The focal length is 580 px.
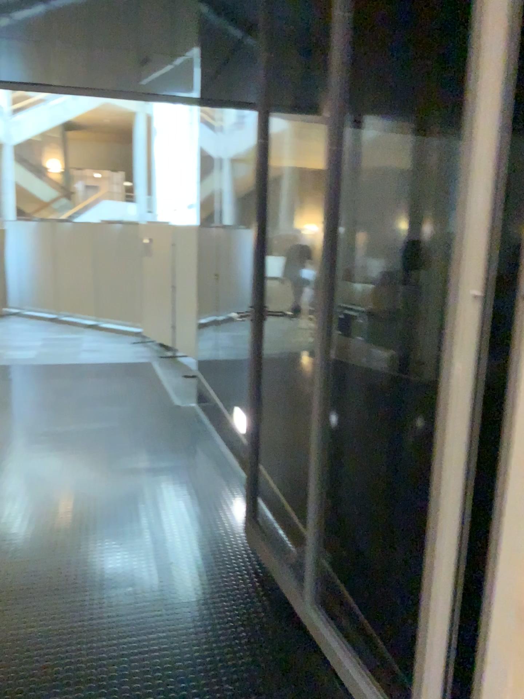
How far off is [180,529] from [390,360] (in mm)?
1648

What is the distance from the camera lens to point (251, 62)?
145 inches

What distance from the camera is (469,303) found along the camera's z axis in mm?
1266

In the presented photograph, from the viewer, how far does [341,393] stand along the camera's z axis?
5.88 ft

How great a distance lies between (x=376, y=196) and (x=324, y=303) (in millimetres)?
356

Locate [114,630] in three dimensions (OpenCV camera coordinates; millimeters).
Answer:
(-536, 1022, 2111)

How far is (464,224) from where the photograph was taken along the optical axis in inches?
48.8

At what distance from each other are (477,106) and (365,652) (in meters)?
1.56

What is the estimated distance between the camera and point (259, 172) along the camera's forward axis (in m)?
2.44

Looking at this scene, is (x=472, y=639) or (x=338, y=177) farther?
(x=338, y=177)

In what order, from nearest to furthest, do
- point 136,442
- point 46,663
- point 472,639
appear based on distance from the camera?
point 472,639 < point 46,663 < point 136,442

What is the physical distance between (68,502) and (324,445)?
1.91 metres

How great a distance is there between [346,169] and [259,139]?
2.74ft

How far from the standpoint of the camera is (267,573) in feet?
8.08

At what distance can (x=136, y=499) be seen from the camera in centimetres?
329

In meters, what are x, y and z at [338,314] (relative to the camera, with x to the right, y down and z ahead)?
(0.23, -0.10, 1.77)

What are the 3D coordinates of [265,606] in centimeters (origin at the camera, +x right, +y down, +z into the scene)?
(1, 100, 227)

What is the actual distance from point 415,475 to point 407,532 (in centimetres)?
18

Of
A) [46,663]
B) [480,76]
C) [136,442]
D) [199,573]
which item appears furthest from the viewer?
[136,442]

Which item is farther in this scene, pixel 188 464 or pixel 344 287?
pixel 188 464

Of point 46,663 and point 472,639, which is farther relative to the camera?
point 46,663

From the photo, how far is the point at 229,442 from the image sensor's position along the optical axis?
3.93 m

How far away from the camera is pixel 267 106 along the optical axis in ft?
7.62
